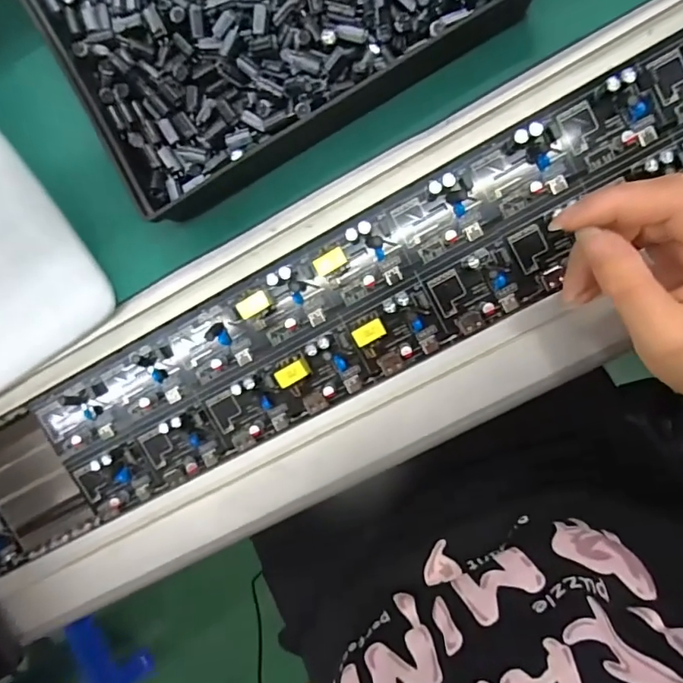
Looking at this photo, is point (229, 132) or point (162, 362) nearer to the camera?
point (229, 132)

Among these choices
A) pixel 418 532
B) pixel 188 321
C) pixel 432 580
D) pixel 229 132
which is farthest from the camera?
pixel 418 532

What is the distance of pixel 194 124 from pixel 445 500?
36.7 centimetres

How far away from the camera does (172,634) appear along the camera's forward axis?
1.17 meters

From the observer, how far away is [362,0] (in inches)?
9.64

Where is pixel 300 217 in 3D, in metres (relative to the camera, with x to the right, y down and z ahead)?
(-0.023, -0.070, 0.282)

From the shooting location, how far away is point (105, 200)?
0.950ft

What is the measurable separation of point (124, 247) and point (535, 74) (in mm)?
248

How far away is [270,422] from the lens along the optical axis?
30.9 cm

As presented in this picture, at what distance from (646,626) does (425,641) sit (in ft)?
0.40

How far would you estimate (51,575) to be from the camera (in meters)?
0.33

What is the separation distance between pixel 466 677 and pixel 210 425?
7.84 inches

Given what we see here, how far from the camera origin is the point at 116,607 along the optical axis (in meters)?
1.12

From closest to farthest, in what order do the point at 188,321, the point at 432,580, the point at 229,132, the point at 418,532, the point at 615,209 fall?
the point at 615,209, the point at 229,132, the point at 188,321, the point at 432,580, the point at 418,532

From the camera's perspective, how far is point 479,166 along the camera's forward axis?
278 millimetres

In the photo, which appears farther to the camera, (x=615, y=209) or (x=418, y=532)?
(x=418, y=532)

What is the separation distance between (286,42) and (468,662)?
33.1cm

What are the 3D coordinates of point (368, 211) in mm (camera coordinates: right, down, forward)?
(16, -75, 287)

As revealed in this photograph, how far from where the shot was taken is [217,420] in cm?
31.1

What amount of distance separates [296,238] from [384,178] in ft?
0.20

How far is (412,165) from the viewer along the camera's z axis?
278mm

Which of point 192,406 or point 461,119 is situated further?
point 192,406

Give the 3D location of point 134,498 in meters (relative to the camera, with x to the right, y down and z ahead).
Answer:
(-0.136, 0.103, 0.324)
